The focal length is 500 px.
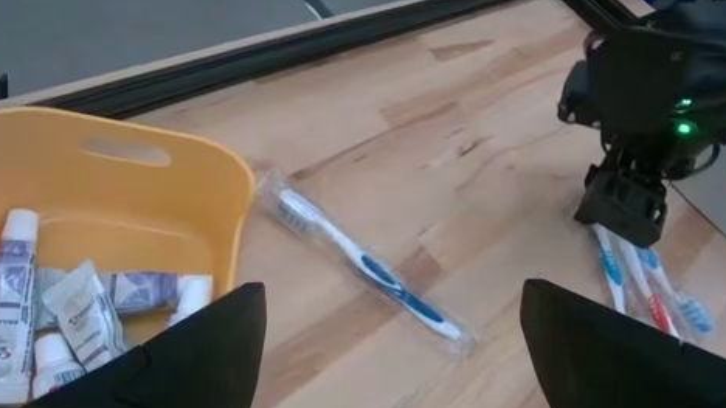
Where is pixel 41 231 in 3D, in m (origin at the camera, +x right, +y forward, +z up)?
(-0.194, 0.297, -0.017)

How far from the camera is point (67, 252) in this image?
297 millimetres

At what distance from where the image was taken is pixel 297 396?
302mm

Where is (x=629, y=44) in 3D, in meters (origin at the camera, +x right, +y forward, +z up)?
(0.159, 0.302, 0.096)

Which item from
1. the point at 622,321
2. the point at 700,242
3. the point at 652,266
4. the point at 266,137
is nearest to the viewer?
the point at 622,321

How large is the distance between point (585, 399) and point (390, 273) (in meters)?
0.28

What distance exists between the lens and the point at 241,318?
0.283ft

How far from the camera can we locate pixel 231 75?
0.41 meters

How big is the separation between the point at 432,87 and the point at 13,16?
4.929 feet

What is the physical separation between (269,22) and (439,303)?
65.19 inches

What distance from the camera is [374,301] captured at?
0.35 metres

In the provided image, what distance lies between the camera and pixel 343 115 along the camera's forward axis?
0.44 meters

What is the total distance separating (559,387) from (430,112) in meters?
0.41

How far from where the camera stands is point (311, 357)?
0.32 metres

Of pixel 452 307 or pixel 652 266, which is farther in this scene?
pixel 652 266

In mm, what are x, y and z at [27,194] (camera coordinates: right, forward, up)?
(-195, 285, 5)

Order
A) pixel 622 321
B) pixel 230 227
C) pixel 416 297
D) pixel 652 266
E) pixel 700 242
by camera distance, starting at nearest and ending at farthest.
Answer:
pixel 622 321 → pixel 230 227 → pixel 416 297 → pixel 652 266 → pixel 700 242

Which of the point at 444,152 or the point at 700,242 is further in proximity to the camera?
the point at 700,242

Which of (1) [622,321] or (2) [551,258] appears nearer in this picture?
(1) [622,321]

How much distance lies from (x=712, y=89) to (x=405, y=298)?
0.745 ft

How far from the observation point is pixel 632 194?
37.1cm

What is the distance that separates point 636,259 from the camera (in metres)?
0.46

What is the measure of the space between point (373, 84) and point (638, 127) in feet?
0.79
